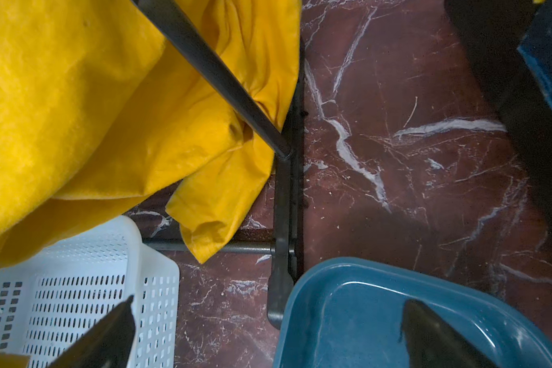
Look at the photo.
Prompt: Relative to where the hand is now, is the cloth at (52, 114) left or right?
a: right
b: left
Response: b

Prompt: Teleop check — nudging the hand 100 millimeters forward, would it still be short of the cloth?
a: Yes
b: No
Response: b

